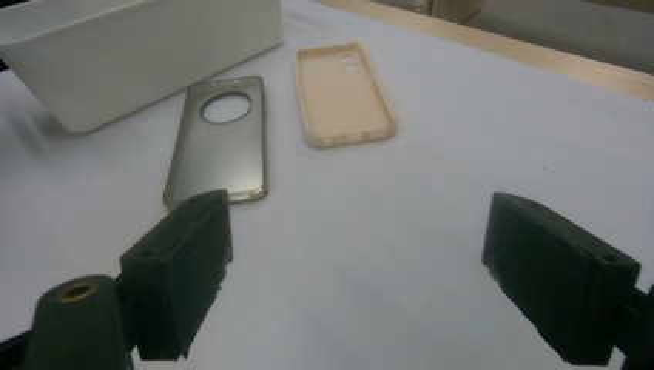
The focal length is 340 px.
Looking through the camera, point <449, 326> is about 186 millimeters away.
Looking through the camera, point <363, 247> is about 223 millimeters away.
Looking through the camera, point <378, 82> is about 339 millimeters away.
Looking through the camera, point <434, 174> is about 262 millimeters away.
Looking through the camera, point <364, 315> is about 193 millimeters away.
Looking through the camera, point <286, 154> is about 288 millimeters away.
